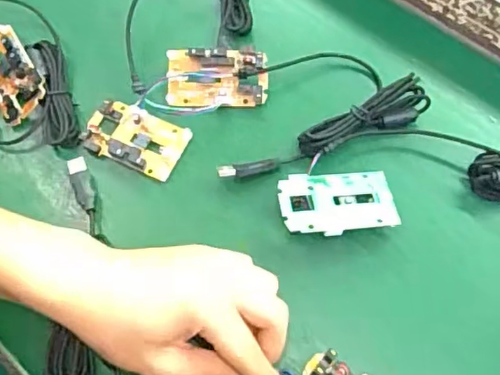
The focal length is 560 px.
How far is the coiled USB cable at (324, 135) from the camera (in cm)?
41.8
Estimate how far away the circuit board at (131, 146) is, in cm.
42.1
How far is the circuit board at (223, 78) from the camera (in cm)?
44.1
